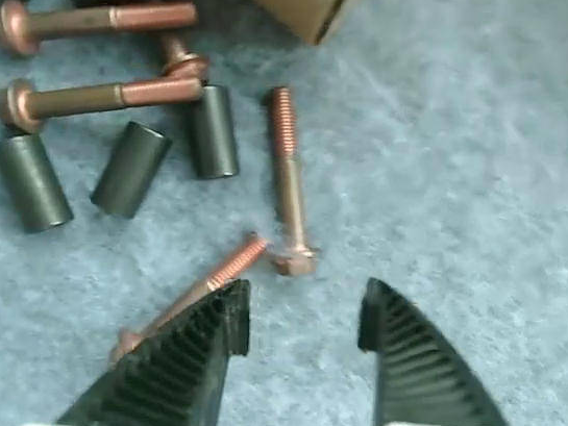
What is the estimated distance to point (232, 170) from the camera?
0.581 feet

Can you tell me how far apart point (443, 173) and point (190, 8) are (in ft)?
0.397

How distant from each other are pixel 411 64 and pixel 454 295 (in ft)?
0.330

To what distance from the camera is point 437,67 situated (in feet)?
0.656

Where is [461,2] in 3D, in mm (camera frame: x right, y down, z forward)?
(76, -91, 201)

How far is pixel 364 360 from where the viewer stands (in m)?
0.200

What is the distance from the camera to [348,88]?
0.643 feet

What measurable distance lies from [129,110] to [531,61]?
17.2cm

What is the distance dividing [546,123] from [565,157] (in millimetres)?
17

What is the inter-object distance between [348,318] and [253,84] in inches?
4.13

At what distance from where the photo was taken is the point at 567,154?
20.7 cm

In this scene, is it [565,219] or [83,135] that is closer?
[83,135]

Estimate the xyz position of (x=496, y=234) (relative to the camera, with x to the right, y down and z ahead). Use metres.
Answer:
(0.092, 0.009, 0.204)

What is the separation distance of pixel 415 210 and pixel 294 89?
0.238 ft

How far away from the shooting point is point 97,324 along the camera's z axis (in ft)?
0.619

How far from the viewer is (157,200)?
18.9cm

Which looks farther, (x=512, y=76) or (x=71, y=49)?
(x=512, y=76)

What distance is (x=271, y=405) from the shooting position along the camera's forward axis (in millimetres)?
197

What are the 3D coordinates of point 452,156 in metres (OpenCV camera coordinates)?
(0.072, -0.024, 0.201)

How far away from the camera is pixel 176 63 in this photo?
17.3 cm
